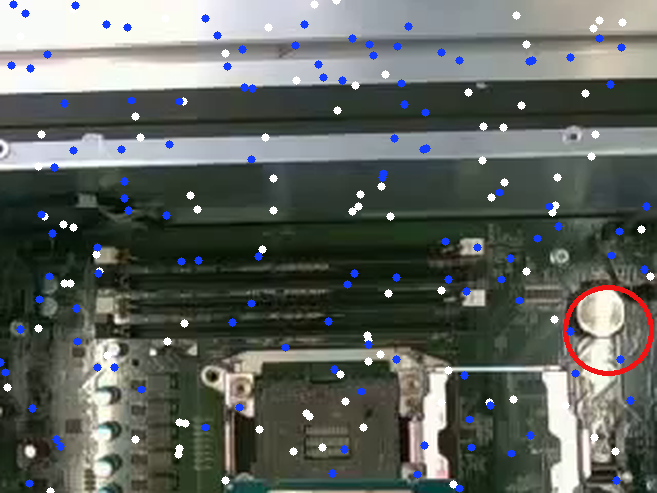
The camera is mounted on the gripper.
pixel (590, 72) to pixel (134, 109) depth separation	17.8 cm
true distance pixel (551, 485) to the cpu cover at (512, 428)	2.8 cm
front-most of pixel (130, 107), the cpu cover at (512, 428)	pixel (130, 107)
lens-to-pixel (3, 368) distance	33.3 cm
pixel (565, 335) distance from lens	34.1 cm
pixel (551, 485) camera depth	33.3 cm
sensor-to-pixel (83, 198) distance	29.8 cm
